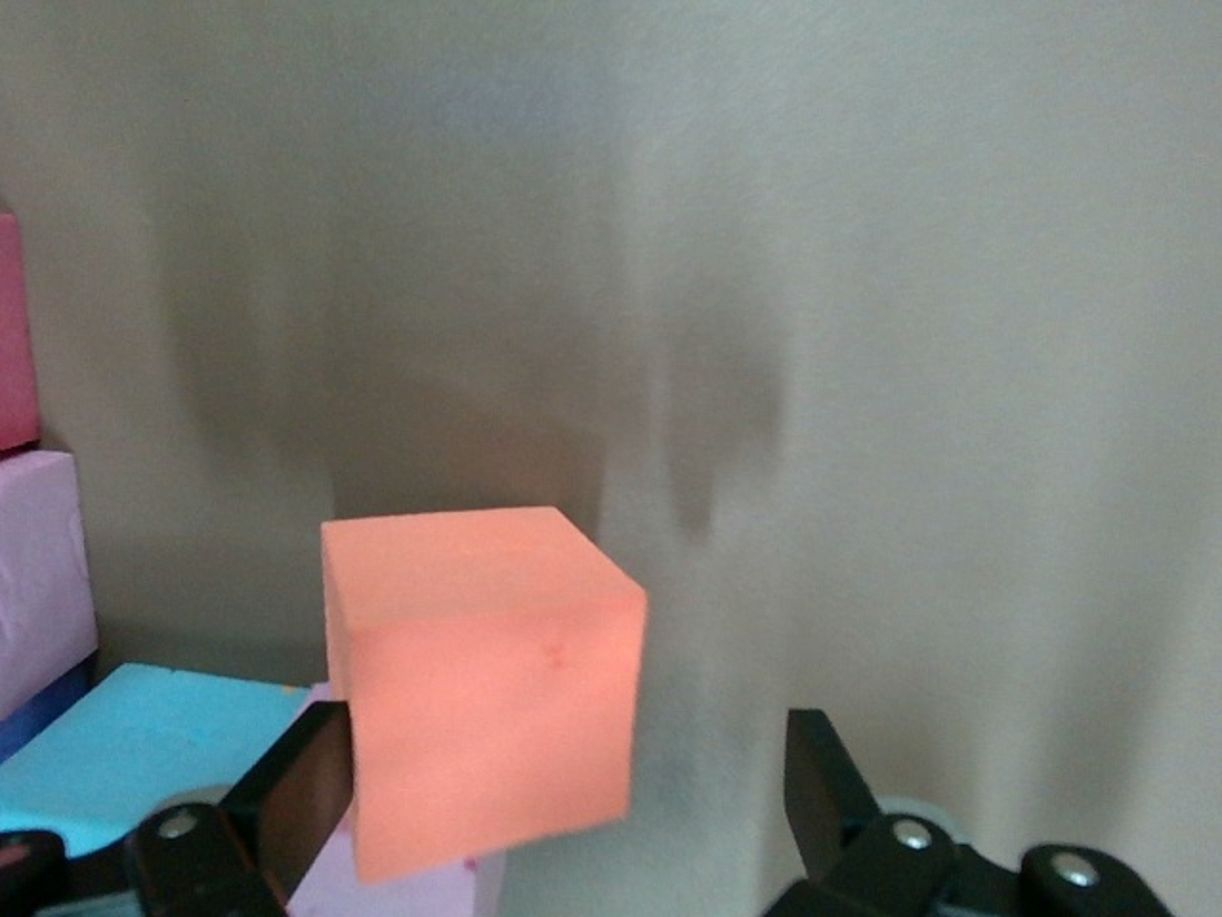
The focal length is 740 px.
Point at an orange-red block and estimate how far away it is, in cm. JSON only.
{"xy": [487, 698], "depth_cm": 15.2}
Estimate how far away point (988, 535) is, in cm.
21.1
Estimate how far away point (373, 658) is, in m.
0.140
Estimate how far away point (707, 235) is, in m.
0.189
